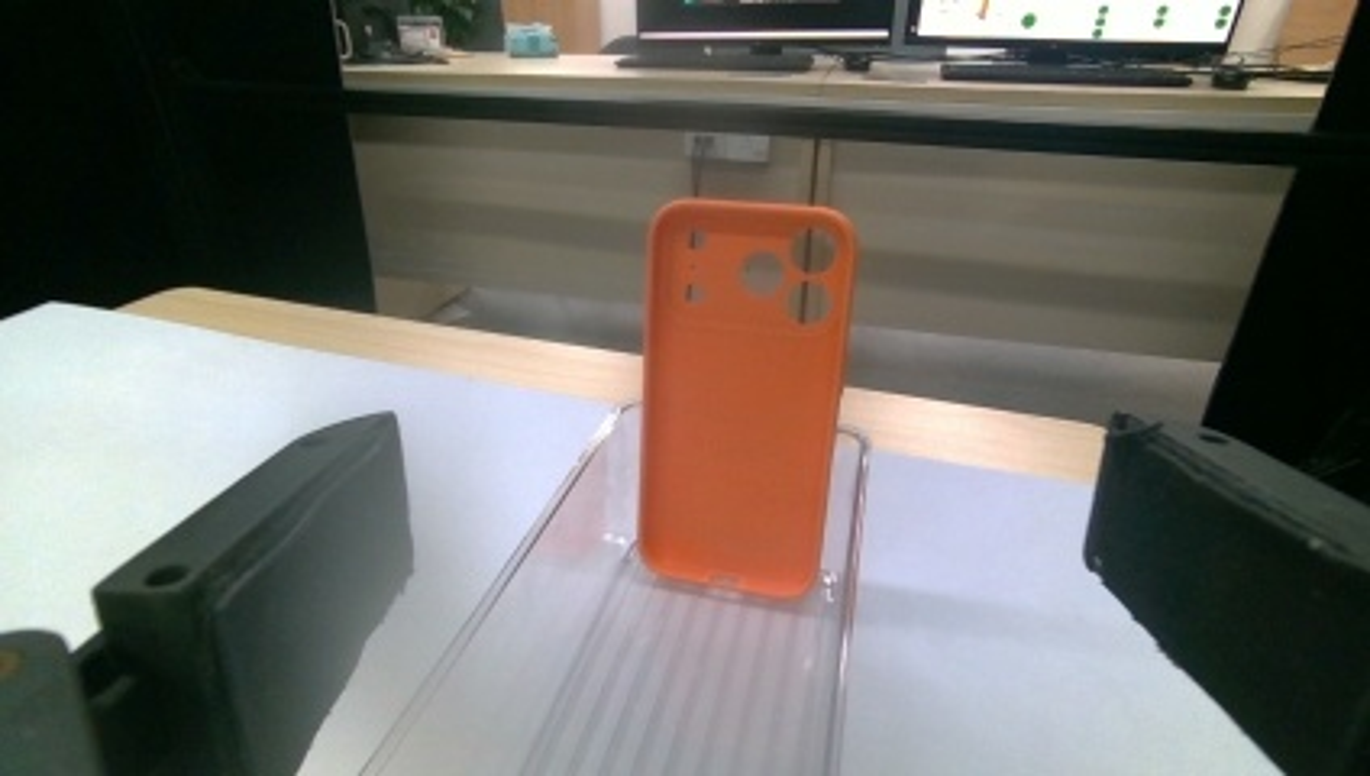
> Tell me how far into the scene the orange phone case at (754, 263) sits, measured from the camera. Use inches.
Looks like 10.1in.
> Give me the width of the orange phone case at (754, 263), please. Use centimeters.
Roughly 7.4cm.
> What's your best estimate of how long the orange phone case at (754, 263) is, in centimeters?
Around 15.3cm, longest side.
